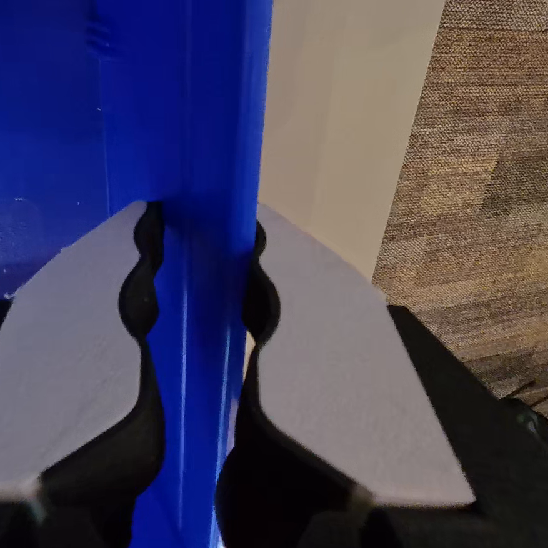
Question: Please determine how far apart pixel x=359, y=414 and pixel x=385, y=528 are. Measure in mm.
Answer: 16 millimetres

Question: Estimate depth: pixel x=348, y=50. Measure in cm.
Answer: 20.9 centimetres

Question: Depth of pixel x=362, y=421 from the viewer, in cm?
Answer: 7.5 centimetres

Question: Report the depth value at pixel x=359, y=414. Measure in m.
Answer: 0.077 metres

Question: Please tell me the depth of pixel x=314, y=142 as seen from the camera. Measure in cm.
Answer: 22.4 centimetres

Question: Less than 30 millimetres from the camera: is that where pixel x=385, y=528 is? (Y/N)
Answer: N

